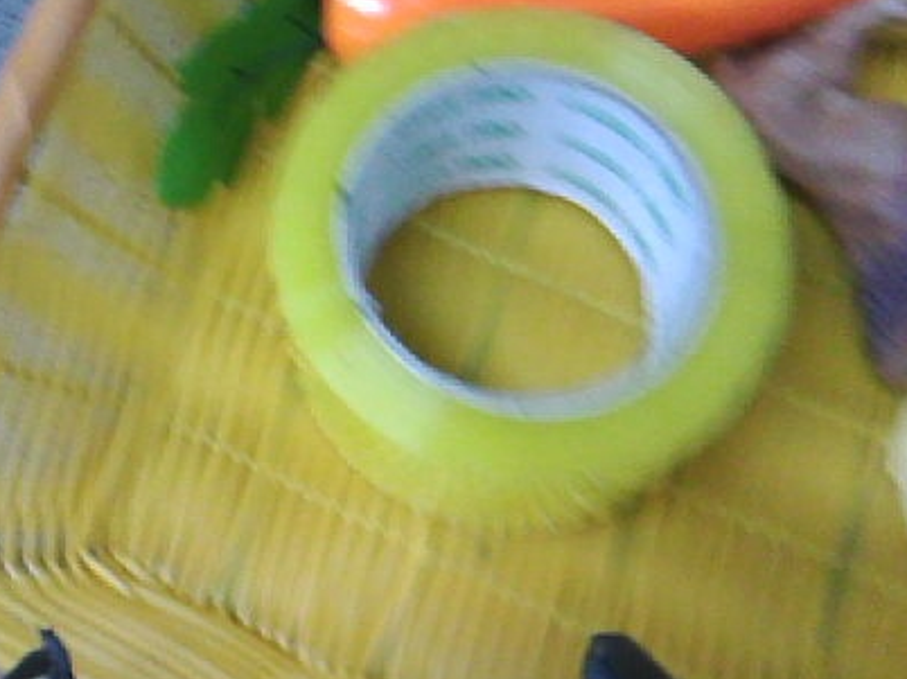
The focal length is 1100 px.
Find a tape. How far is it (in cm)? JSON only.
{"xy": [560, 104], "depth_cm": 26.2}
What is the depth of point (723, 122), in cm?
24.9
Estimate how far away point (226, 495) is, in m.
0.27
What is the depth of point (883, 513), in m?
0.27
